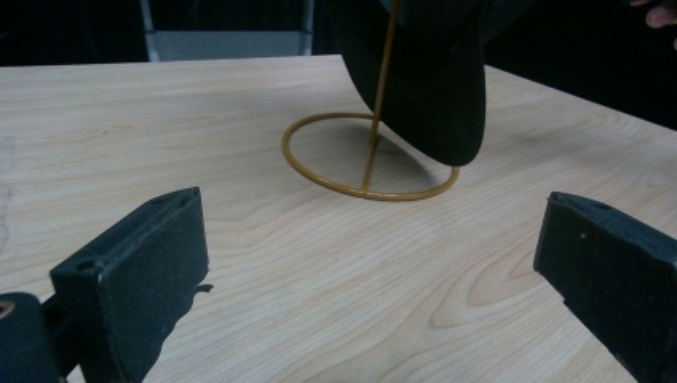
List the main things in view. A dark cap, a gold-coloured wire stand with a round base, a light wooden table and two dark gripper jaws are in view.
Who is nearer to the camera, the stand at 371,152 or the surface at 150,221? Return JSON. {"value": "surface at 150,221"}
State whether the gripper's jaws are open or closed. The gripper's jaws are open.
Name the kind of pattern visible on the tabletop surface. Woodgrain
